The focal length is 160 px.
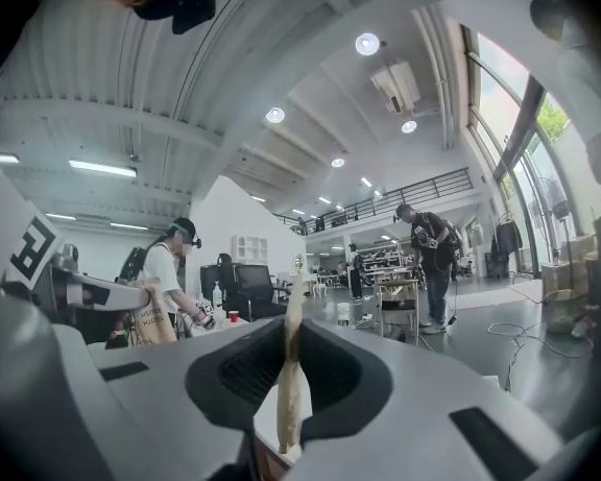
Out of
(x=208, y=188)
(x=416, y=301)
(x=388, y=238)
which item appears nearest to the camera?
(x=416, y=301)

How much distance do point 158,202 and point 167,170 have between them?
66.94 inches

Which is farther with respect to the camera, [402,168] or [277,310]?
[402,168]

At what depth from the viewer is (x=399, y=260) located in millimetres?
5167

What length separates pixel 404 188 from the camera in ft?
16.54

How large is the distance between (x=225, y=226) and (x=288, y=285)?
2472 millimetres

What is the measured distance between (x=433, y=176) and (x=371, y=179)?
7.764ft

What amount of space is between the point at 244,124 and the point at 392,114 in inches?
217.43

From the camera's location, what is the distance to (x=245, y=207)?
4370 mm

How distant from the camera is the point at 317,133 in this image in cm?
551.4

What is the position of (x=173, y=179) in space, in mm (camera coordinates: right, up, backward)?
(-2396, 1158, -2396)

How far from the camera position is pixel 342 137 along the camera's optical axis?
5561mm

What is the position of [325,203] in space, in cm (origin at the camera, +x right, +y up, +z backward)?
(125.6, 186.7, -791.7)

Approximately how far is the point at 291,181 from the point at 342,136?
3.58 metres

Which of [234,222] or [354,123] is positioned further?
[354,123]

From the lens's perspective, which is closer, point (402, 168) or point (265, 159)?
point (402, 168)

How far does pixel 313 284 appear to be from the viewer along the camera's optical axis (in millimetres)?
5353

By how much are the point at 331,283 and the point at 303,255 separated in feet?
6.62

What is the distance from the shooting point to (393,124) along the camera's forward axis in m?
4.50

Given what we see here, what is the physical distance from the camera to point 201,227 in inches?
121.52

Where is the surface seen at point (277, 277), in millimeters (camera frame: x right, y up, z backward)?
(-690, -1079, -4553)

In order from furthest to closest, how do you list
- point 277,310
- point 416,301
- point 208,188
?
point 208,188, point 277,310, point 416,301

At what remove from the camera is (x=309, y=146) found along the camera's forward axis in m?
6.17
